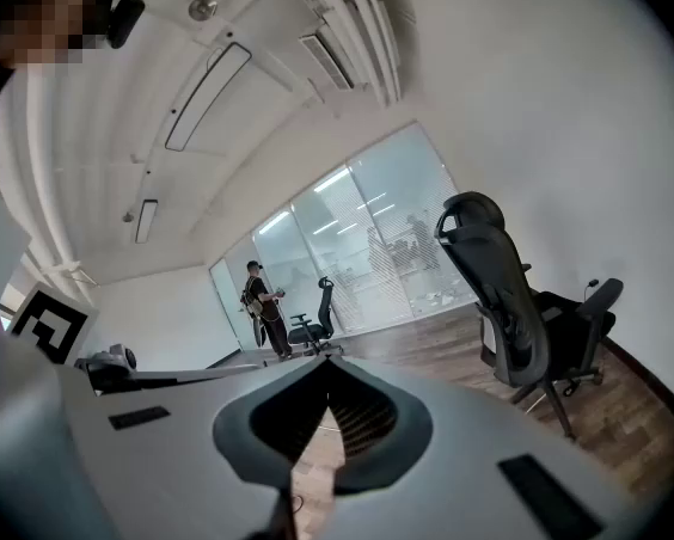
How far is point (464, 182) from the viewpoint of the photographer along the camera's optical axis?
5.803 ft

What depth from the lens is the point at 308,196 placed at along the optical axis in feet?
8.737

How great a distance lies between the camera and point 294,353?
263.9 centimetres

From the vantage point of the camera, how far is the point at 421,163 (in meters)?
1.963

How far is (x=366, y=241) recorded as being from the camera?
96.85 inches

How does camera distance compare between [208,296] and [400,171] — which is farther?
[208,296]

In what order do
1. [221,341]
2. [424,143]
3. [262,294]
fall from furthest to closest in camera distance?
[221,341] → [262,294] → [424,143]

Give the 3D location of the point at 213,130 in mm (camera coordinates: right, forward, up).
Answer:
(-1704, 1795, 1926)

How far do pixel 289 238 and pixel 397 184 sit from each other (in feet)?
6.132

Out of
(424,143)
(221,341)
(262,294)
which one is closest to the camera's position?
(424,143)

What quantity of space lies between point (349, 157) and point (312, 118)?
38.19 inches

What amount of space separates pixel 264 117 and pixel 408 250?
2799mm

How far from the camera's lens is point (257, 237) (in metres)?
3.235

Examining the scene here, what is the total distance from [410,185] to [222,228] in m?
3.677

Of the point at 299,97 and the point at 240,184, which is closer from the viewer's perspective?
the point at 299,97

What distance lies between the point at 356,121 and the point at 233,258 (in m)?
3.507

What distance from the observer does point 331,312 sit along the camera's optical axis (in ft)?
9.532

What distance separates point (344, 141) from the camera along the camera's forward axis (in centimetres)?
224.1

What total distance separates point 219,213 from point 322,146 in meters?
2.644

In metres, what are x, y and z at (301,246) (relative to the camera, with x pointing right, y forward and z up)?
(-0.576, 2.891, 0.380)

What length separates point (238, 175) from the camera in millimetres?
3021

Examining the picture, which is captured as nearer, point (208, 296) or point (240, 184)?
point (240, 184)

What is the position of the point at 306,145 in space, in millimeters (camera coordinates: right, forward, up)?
(-466, 2444, 1951)
